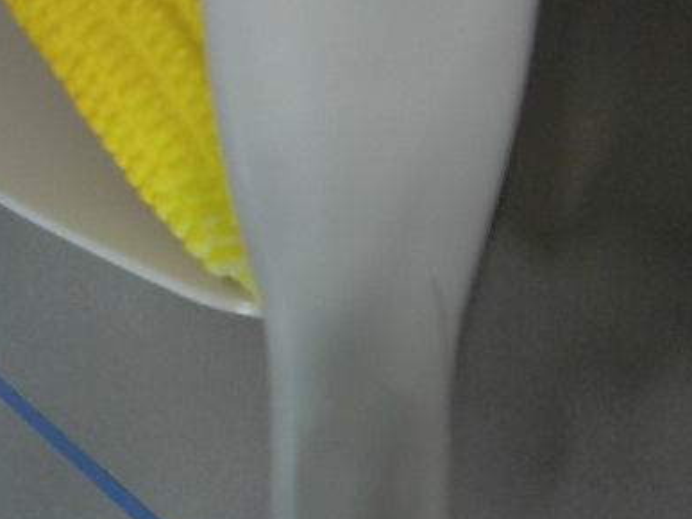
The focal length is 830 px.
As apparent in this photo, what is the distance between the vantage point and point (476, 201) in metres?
0.11

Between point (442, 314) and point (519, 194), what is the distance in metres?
0.05

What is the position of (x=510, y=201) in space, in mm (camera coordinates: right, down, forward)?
(30, -11, 156)

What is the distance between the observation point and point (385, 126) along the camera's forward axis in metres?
0.10

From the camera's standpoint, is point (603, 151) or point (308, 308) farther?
point (603, 151)

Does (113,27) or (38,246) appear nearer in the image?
(113,27)

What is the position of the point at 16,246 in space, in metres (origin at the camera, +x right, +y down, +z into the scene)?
(-0.113, -0.004, 0.276)

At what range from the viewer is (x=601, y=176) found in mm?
144

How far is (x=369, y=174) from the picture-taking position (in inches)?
4.01

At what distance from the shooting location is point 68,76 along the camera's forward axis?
0.14 m

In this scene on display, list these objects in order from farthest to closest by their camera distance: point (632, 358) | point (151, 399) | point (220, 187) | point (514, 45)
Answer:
point (151, 399) > point (632, 358) > point (220, 187) > point (514, 45)

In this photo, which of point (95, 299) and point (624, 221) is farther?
point (95, 299)

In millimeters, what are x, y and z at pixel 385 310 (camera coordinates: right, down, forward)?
(5, 6, 106)

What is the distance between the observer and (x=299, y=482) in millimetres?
111

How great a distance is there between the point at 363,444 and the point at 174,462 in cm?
16.3

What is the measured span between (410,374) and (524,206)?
0.189 ft

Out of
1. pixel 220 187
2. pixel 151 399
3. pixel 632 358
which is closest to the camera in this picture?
pixel 220 187

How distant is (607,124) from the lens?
0.14 m

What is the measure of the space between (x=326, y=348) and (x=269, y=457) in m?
0.13

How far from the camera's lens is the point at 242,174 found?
106 millimetres

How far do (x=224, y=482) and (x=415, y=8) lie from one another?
0.18m

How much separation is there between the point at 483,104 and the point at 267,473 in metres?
0.15

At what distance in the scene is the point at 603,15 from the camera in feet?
0.44
